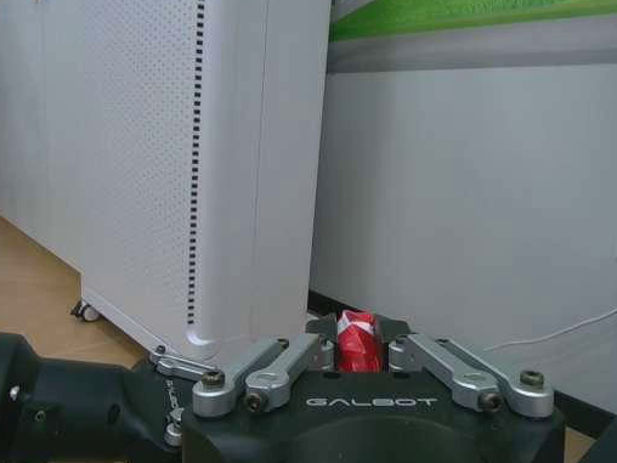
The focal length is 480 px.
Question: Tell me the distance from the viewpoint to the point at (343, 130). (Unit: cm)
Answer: The depth is 129.3 centimeters.

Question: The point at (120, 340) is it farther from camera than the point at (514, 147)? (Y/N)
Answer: Y

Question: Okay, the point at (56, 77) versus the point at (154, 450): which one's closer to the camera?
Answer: The nearer one is the point at (154, 450).

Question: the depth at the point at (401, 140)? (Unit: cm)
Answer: Its depth is about 115.6 centimeters.

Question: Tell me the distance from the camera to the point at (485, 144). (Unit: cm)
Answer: I'd estimate 99.7 centimeters.

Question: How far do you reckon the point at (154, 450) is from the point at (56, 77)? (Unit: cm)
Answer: Around 144.2 centimeters.

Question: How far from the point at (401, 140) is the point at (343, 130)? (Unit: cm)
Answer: I'd say 19.8 centimeters.

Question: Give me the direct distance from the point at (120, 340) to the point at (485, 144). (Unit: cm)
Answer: I'd say 96.3 centimeters.

